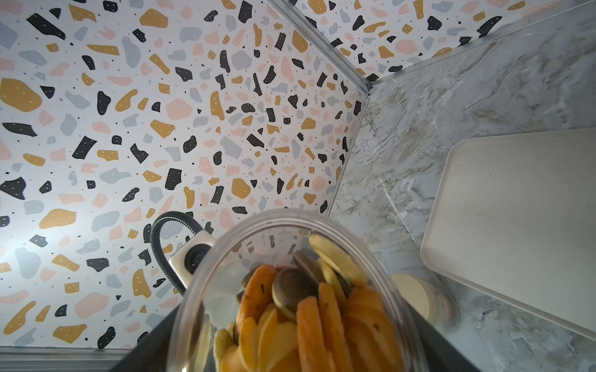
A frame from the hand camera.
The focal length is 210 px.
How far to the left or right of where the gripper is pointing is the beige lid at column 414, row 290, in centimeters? 18.9 cm to the right
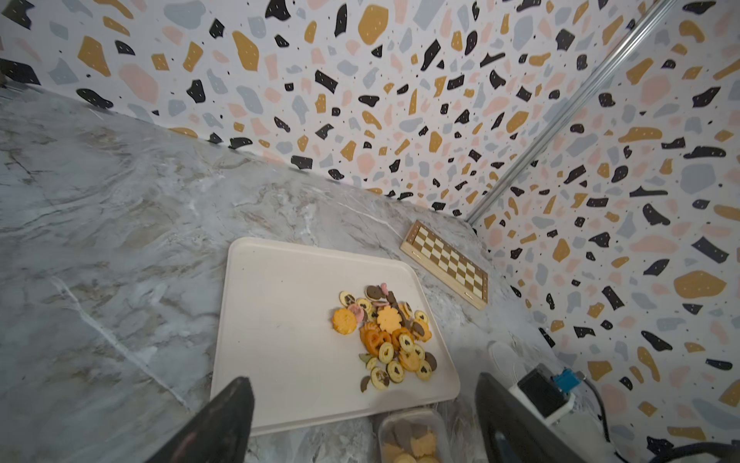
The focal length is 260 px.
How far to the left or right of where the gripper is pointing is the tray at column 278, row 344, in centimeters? 11.7 cm to the left
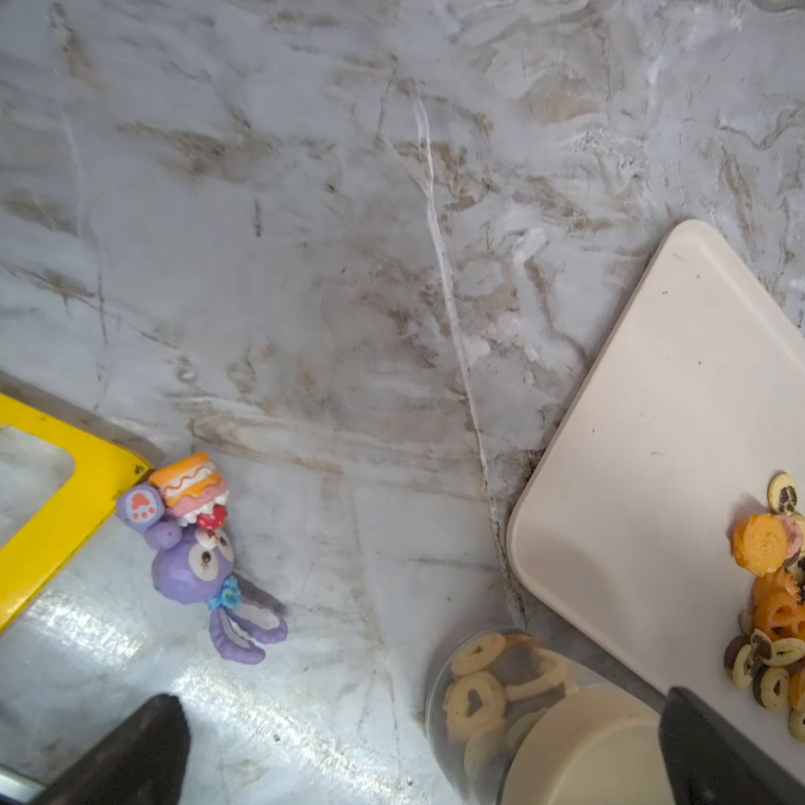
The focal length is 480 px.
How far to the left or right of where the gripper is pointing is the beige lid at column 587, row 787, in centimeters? 5.6 cm to the right
